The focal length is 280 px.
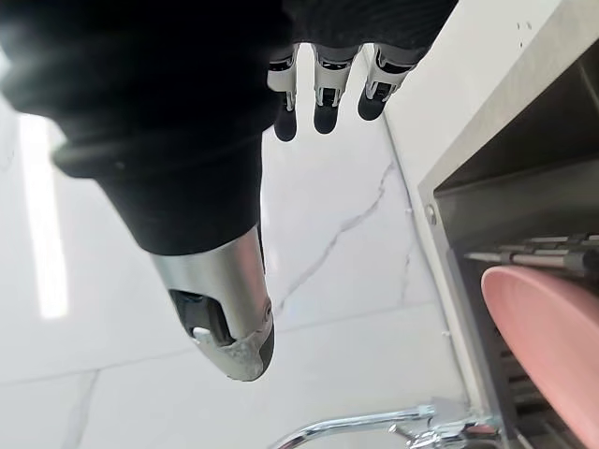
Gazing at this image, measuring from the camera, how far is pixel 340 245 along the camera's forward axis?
52.8 centimetres

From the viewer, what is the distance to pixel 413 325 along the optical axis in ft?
1.565

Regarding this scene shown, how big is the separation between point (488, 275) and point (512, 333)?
0.083m

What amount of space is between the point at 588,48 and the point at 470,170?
130 millimetres

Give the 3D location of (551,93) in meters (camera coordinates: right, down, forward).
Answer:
(0.118, -0.064, 0.126)

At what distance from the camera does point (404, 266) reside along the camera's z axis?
0.495 m

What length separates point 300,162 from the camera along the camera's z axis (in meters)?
0.575

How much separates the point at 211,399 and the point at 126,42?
565 millimetres

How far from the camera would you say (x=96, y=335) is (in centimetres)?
53.7

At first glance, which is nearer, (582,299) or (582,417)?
(582,299)

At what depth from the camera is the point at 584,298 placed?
0.154 m

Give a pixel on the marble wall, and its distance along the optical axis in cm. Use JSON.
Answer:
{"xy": [356, 282], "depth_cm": 51.1}

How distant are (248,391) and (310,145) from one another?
18.76 inches

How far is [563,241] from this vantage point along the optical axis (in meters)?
0.184

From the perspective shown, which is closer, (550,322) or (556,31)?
(556,31)

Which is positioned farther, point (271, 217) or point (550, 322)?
point (271, 217)

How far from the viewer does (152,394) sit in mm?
503

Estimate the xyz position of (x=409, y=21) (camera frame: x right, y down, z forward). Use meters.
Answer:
(0.032, -0.059, 0.078)
